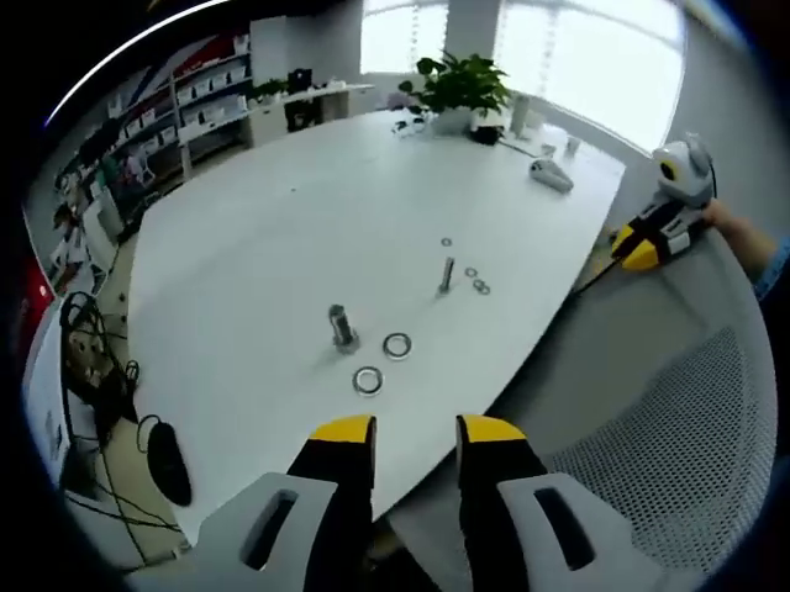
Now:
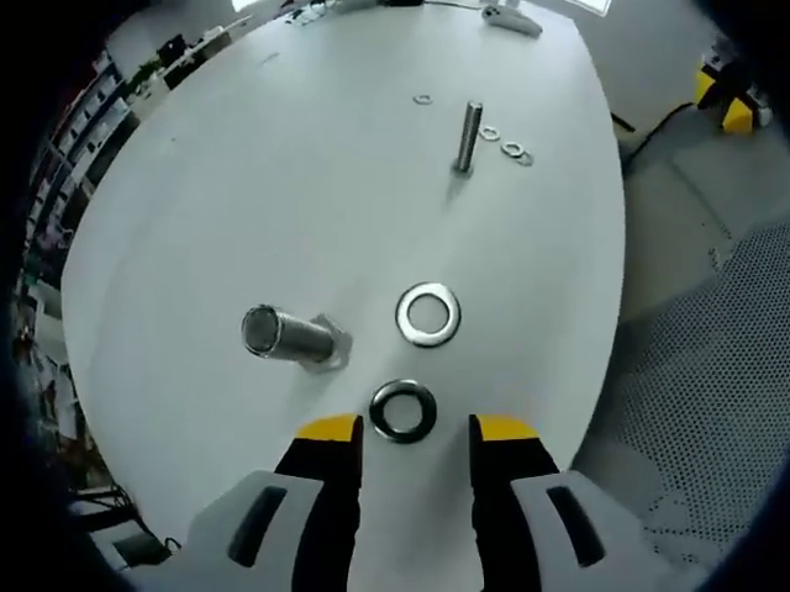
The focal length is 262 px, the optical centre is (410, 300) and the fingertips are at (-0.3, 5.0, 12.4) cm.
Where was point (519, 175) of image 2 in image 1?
[475, 300]
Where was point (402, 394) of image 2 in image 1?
[372, 370]
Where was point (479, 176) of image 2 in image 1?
[452, 295]
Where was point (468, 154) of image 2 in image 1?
[446, 283]
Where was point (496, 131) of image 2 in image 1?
[477, 272]
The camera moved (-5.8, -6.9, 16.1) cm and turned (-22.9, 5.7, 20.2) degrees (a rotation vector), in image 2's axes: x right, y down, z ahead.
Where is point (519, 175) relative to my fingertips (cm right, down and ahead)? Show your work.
Match in image 1: (475, 300)
Lens distortion: too large to triangulate
Depth by eye ≈ 17.4 cm
Right of the camera ≈ 8.5 cm
Down from the camera ≈ -9.7 cm
Offset = (right, down, depth) - fingertips = (8.5, -9.7, 17.4) - (-0.3, 5.0, 12.4) = (8.8, -14.7, 5.0) cm
Between the fingers? no
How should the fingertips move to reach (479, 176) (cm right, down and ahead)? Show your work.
Match in image 1: (452, 295)
Lens distortion: too large to triangulate
Depth by eye ≈ 17.4 cm
Right of the camera ≈ 5.2 cm
Down from the camera ≈ -9.2 cm
Offset = (right, down, depth) - fingertips = (5.2, -9.2, 17.4) - (-0.3, 5.0, 12.4) = (5.5, -14.2, 5.0) cm
Between the fingers? no
